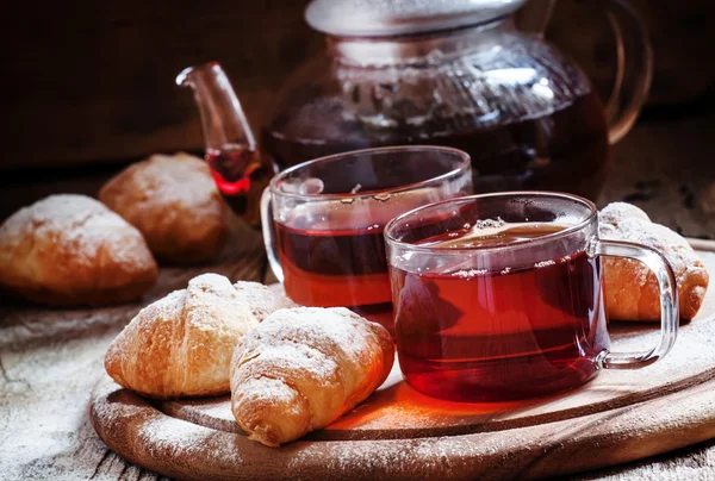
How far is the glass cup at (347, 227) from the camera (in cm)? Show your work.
Opposite edges: (263, 193), (472, 193)
Real size ≈ 8.6 cm
Size in pixels = 472 − 263 = 209 px
Focal length ≈ 2740 px
Distance from the camera = focal length × real size ÷ size in pixels = 2740 × 8.6 ÷ 209 = 112.7 cm
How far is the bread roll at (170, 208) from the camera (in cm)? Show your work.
Opposite edges: (100, 200), (223, 200)
Real size ≈ 6.0 cm
Size in pixels = 223 − 100 = 123 px
Distance from the camera = focal length × real size ÷ size in pixels = 2740 × 6.0 ÷ 123 = 133.7 cm
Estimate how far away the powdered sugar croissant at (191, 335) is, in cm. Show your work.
Opposite edges: (106, 372), (258, 312)
Real size ≈ 6.5 cm
Size in pixels = √((258 − 106)² + (372 − 312)²) = 163 px
Distance from the camera = focal length × real size ÷ size in pixels = 2740 × 6.5 ÷ 163 = 109.3 cm
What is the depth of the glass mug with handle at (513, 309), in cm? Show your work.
Opposite edges: (391, 296), (677, 296)
Real size ≈ 10.9 cm
Size in pixels = 677 − 391 = 286 px
Distance from the camera = focal length × real size ÷ size in pixels = 2740 × 10.9 ÷ 286 = 104.4 cm
